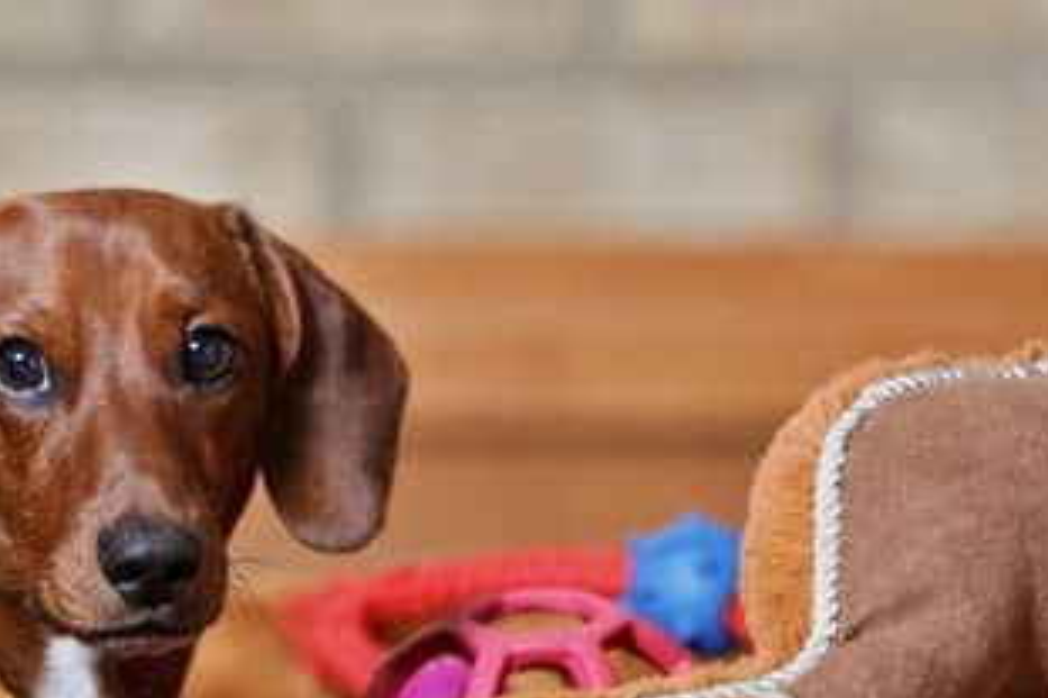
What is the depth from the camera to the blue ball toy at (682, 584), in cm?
209.1
